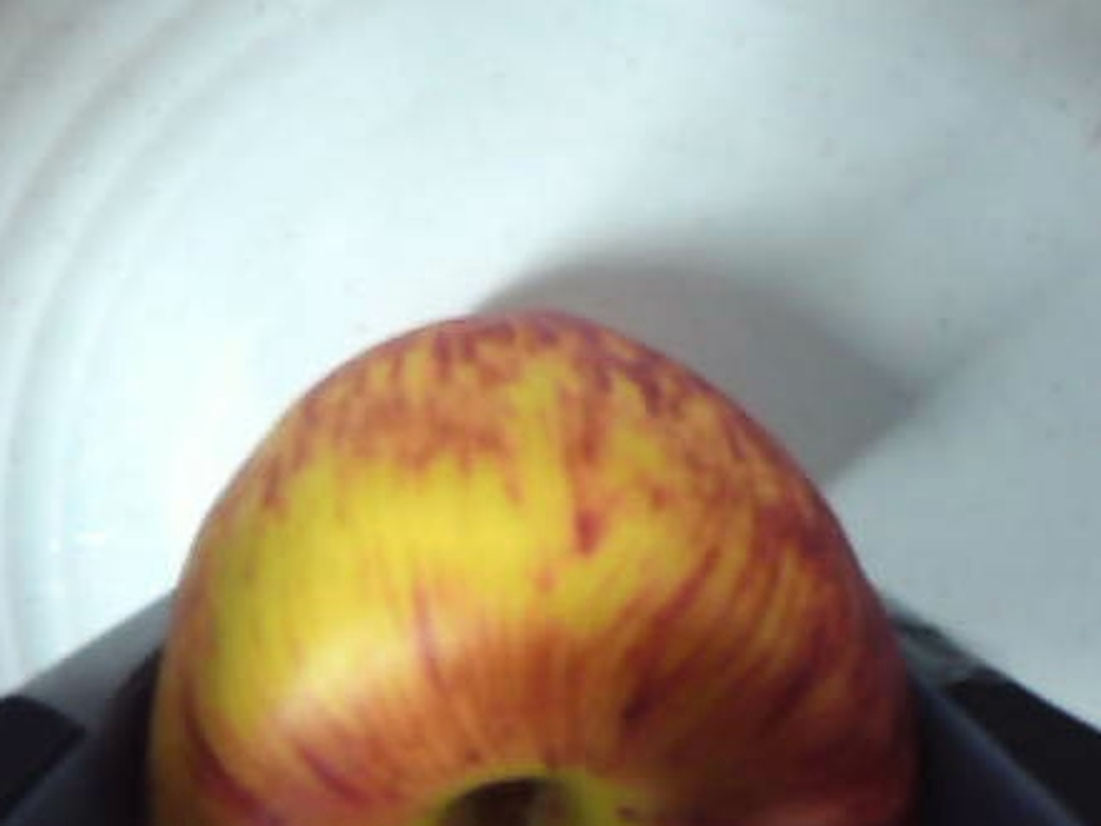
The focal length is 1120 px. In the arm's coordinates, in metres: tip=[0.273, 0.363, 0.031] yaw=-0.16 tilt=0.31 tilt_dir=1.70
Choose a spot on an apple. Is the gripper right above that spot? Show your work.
Apple: at (524, 616)
Going straight down, the gripper lands at: (524, 592)
Error right in the image ~ 0.005 m
Error up in the image ~ 0.013 m (measured parallel to the ground, though from here the point appears below the landing spot)
Image right, in the arm's axes = (cos(yaw), sin(yaw)) = (cos(-0.16), sin(-0.16)) = (0.987, -0.159)
Image up, in the arm's axes = (-sin(yaw), cos(yaw)) = (0.159, 0.987)
Move = error right * image right + error up * image up = 0.005 * (0.987, -0.159) + 0.013 * (0.159, 0.987) = (0.007, 0.012) m
Goal = tip + move = (0.273, 0.363) + (0.007, 0.012) = (0.280, 0.375) m
Length of the move = sqrt(0.007**2 + 0.012**2) = 0.014 m
Lined up (within 0.02 m)? 0.014 < 0.02, so yes
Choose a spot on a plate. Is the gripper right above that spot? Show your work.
Plate: at (887, 96)
Going straight down, the gripper lands at: (524, 592)
Error right in the image ~ 0.041 m
Error up in the image ~ 0.059 m
Image right, in the arm's axes = (cos(yaw), sin(yaw)) = (cos(-0.16), sin(-0.16)) = (0.987, -0.159)
Image up, in the arm's axes = (-sin(yaw), cos(yaw)) = (0.159, 0.987)
Move = error right * image right + error up * image up = 0.041 * (0.987, -0.159) + 0.059 * (0.159, 0.987) = (0.050, 0.052) m
Goal = tip + move = (0.273, 0.363) + (0.050, 0.052) = (0.323, 0.415) m
Length of the move = sqrt(0.050**2 + 0.052**2) = 0.072 m
Lined up (within 0.02 m)? 0.072 >= 0.02, so no
